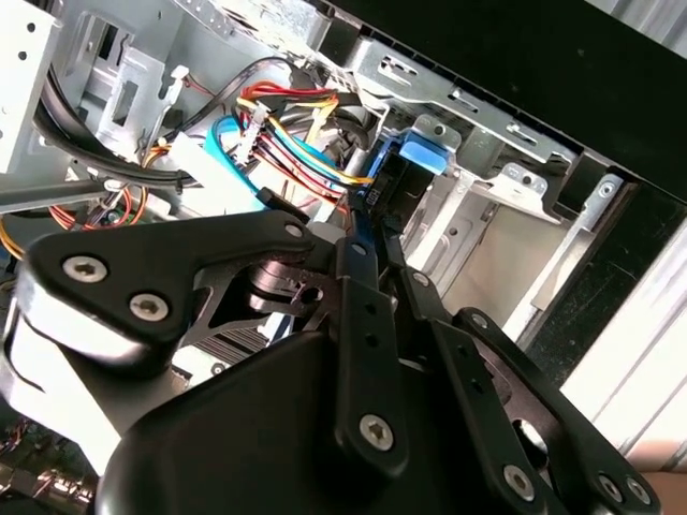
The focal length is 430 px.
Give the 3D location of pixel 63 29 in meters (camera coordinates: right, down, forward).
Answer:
(-0.130, -0.106, 0.196)

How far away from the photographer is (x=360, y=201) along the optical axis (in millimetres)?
158

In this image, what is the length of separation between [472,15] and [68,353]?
13.7cm

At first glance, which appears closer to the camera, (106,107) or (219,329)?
(219,329)

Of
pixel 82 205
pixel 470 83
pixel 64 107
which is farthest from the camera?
pixel 82 205

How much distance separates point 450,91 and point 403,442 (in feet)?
0.375

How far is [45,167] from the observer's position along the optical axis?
23.5 centimetres

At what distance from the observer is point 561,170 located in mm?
153

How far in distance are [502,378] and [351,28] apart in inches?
4.54

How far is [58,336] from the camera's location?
0.065m

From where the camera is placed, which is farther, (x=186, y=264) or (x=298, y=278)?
(x=298, y=278)

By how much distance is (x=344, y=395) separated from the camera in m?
0.067

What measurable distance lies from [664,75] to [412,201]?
0.087 metres

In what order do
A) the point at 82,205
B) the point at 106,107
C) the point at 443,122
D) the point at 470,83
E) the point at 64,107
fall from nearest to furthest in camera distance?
the point at 470,83 < the point at 443,122 < the point at 64,107 < the point at 106,107 < the point at 82,205

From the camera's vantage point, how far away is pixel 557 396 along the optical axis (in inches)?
3.96

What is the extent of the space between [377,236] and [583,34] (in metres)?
0.088

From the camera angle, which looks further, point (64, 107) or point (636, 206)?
point (64, 107)

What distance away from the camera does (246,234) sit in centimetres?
9.9

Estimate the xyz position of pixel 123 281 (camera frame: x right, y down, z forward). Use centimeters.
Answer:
(-3.6, 0.4, 7.0)

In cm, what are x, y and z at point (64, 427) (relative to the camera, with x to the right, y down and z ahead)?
(-4.7, 2.9, 7.1)

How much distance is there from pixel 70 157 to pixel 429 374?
256mm

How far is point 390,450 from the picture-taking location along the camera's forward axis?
0.062 meters

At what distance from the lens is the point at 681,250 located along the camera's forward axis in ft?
1.033
